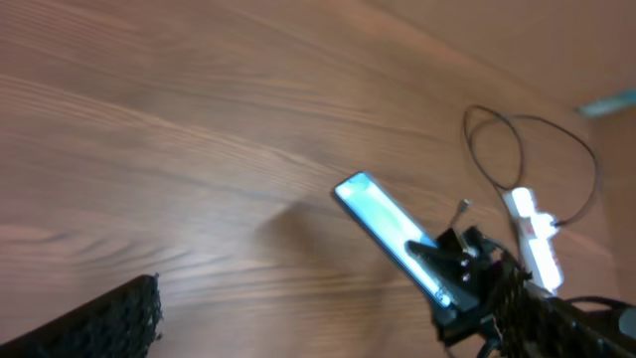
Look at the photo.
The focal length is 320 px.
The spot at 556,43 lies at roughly 28 in from the camera.
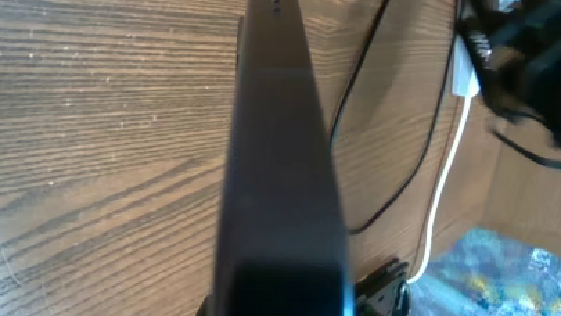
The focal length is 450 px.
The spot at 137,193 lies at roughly 10 in from the camera.
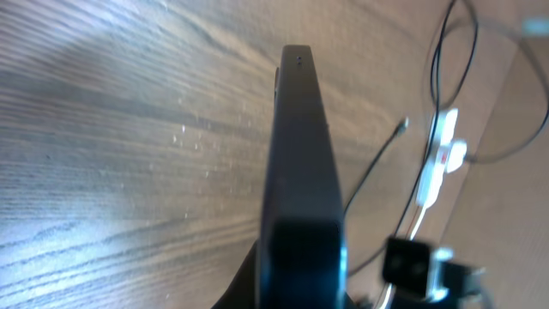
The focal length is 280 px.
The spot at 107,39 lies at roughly 7 in from the camera.
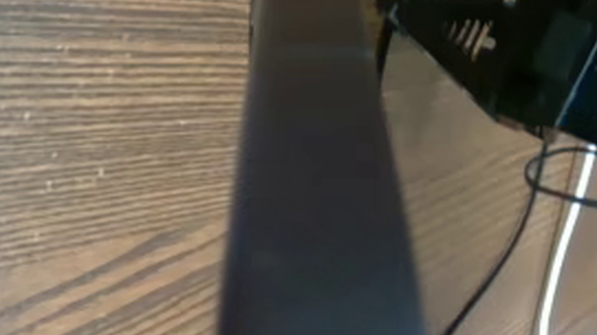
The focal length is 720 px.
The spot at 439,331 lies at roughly 21 in from the camera.
